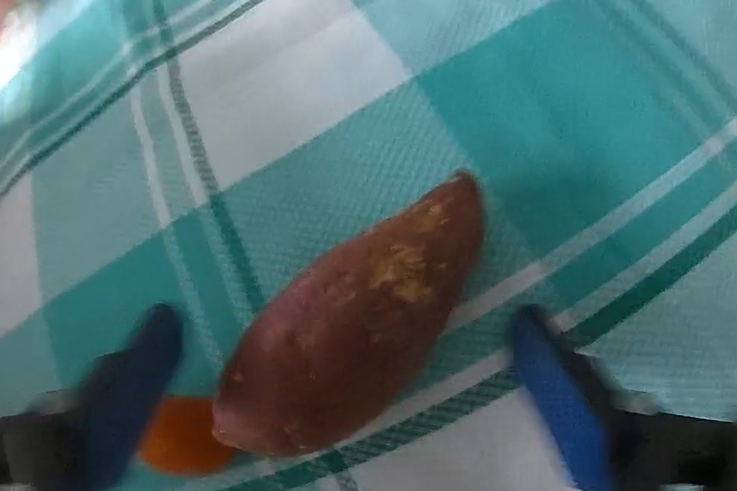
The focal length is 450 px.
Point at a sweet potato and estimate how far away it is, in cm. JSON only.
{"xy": [356, 324], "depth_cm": 9.4}
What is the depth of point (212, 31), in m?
0.187
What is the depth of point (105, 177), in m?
0.176
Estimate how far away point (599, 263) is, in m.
0.113
